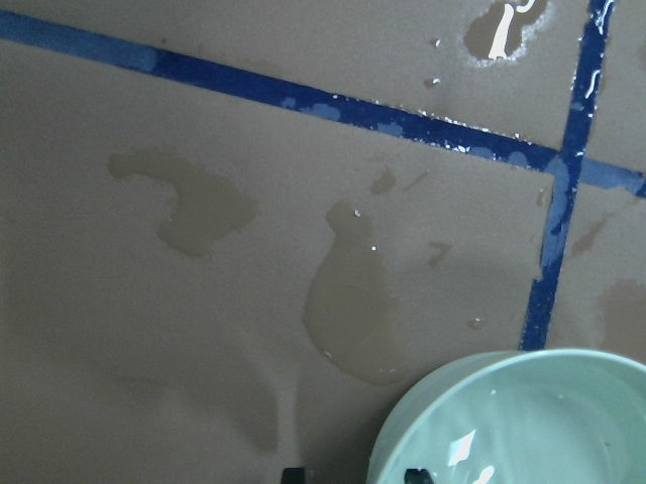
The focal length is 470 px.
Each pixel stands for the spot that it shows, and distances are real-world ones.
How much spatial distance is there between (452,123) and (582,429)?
122mm

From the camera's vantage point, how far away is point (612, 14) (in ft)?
0.592

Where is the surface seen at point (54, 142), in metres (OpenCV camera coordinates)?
(-0.093, -0.035, 0.161)

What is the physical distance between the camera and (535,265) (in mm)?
179

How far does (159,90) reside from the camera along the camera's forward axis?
16.4 centimetres

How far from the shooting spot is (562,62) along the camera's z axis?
0.179 metres

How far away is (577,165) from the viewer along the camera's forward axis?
180 mm

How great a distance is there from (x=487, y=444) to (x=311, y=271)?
0.294ft

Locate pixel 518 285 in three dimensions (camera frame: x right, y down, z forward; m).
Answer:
(0.074, 0.016, 0.178)

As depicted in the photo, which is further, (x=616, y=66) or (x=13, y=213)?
(x=616, y=66)

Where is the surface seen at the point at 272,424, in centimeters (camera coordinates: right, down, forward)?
(-1.9, 6.5, 17.0)

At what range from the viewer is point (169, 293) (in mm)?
166

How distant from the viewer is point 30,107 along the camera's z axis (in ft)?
0.525

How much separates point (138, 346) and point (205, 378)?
0.026 metres

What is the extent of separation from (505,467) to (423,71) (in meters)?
0.149

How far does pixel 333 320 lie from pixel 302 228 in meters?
0.035

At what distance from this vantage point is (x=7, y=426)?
0.528 ft

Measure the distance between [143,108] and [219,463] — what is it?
12.9cm

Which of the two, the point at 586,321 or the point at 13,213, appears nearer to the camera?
the point at 13,213

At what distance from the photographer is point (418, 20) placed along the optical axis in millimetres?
173
